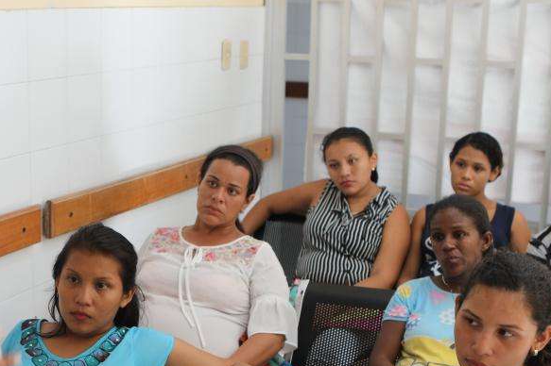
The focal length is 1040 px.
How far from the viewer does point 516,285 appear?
197 cm

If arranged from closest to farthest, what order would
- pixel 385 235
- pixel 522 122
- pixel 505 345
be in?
pixel 505 345
pixel 385 235
pixel 522 122

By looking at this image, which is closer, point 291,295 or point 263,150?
point 291,295

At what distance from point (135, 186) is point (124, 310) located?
1.92m

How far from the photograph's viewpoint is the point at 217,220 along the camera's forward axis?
128 inches

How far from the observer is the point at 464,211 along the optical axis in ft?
10.4

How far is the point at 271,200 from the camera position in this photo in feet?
13.9

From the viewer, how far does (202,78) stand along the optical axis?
16.4 feet

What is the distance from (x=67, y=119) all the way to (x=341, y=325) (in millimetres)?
1453

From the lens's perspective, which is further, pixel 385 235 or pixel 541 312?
pixel 385 235

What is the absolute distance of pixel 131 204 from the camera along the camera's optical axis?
14.2 ft

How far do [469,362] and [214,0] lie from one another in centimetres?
340

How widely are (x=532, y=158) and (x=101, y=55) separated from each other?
2.33 metres

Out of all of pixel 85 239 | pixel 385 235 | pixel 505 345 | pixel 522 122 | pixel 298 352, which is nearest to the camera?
pixel 505 345

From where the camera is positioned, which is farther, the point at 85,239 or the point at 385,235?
the point at 385,235

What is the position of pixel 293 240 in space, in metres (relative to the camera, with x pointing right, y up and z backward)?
(0.07, -0.23, -4.20)

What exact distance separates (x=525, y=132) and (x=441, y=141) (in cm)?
40

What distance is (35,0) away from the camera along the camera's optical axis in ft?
11.9

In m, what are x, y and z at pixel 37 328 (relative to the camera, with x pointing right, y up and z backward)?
(-0.54, -0.33, -2.30)

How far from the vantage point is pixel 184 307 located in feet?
10.2

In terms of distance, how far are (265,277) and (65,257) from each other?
34.9 inches

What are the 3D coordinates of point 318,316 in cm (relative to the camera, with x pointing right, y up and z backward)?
(13, -39, -303)

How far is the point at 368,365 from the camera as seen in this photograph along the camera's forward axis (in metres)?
3.02
